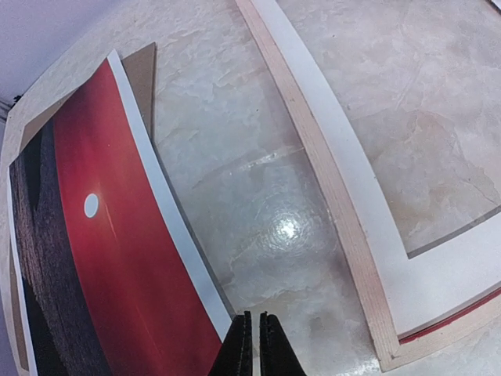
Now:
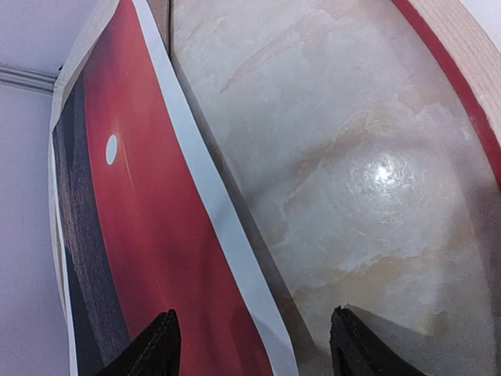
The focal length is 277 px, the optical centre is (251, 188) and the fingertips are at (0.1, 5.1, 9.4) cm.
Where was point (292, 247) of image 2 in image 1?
[236, 285]
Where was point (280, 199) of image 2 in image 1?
[229, 259]
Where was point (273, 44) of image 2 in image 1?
[231, 164]
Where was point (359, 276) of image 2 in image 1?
[273, 300]
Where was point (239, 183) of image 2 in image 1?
[204, 247]
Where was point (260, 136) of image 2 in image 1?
[218, 222]
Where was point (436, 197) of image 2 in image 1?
[312, 261]
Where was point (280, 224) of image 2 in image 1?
[229, 273]
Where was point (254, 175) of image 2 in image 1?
[213, 244]
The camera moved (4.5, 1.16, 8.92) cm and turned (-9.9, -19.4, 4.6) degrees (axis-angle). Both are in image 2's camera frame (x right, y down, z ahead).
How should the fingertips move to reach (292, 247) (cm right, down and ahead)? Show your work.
Match in image 1: (236, 285)
Lens distortion: small
With the camera's turn undone = (236, 285) rotated by (9.9, 19.4, -4.6) degrees = (337, 234)
Shift in x = 337 - 292 = 45 px
Pixels from centre = 337 - 251 = 86 px
Depth = (focal length × move right - pixels from centre × move ahead) / shift = (277 × 4.5 - 86 × 8.92) / 45 = (1246.5 - 767.12) / 45 = 479.38 / 45 = 10.7 cm
Right of the camera = (x - centre x) × depth / focal length = (292 - 251) × 10.7 / 277 = 1.6 cm
Down from the camera = (y - centre y) × depth / focal length = (247 - 188) × 10.7 / 277 = 2.3 cm
From the fingertips = (right, down, depth) - fingertips = (1.6, 2.3, 10.7) - (0.1, 5.1, 9.4) = (1.5, -2.8, 1.3) cm
Is that point where the fingertips would close? no
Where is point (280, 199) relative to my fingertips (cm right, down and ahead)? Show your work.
Match in image 1: (229, 259)
Lens distortion: small
With the camera's turn undone = (229, 259) rotated by (9.9, 19.4, -4.6) degrees = (328, 209)
Shift in x = 328 - 280 = 48 px
Pixels from centre = 328 - 251 = 77 px
Depth = (focal length × move right - pixels from centre × move ahead) / shift = (277 × 4.5 - 77 × 8.92) / 48 = (1246.5 - 686.84) / 48 = 559.66 / 48 = 11.7 cm
Right of the camera = (x - centre x) × depth / focal length = (280 - 251) × 11.7 / 277 = 1.2 cm
Down from the camera = (y - centre y) × depth / focal length = (199 - 188) × 11.7 / 277 = 0.5 cm
From the fingertips = (right, down, depth) - fingertips = (1.2, 0.5, 11.7) - (0.1, 5.1, 9.4) = (1.1, -4.6, 2.3) cm
Is that point where the fingertips would close? no
